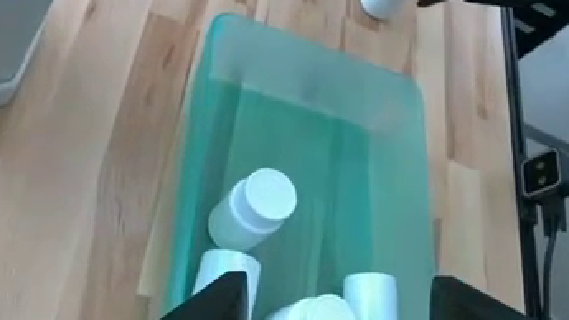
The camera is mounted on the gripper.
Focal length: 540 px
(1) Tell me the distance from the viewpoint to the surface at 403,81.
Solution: Looks like 45.5cm.
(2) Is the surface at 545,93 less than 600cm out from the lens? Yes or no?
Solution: yes
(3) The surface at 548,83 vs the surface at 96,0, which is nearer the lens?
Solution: That would be the surface at 96,0.
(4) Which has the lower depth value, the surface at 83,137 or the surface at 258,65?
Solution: Pretty sure it's the surface at 83,137.
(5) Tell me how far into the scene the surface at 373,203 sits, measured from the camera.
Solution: The camera is 47.0cm from the surface at 373,203.
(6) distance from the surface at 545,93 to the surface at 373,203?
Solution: ~220.9cm
